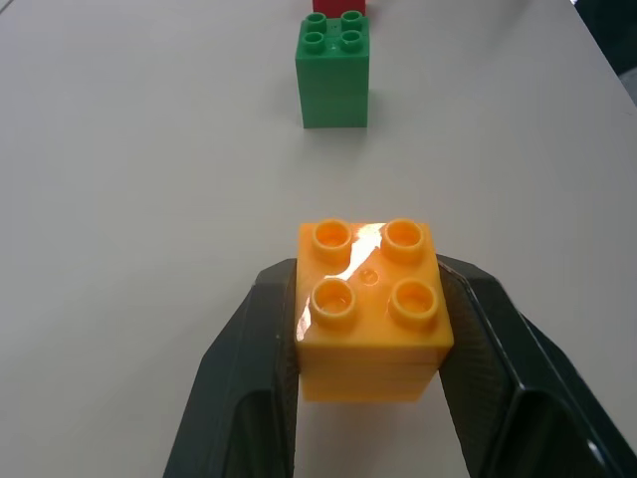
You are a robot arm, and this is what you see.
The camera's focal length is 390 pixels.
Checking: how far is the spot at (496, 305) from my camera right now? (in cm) About 7.0 centimeters.
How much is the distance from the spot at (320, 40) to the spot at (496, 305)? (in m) My estimate is 0.130 meters.
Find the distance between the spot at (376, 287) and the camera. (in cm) Maybe 8.3 centimeters.
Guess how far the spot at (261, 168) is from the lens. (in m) Roughly 0.174 meters from the viewpoint.
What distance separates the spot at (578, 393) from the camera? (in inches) Roughly 2.3 inches.
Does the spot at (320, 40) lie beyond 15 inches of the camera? Nope
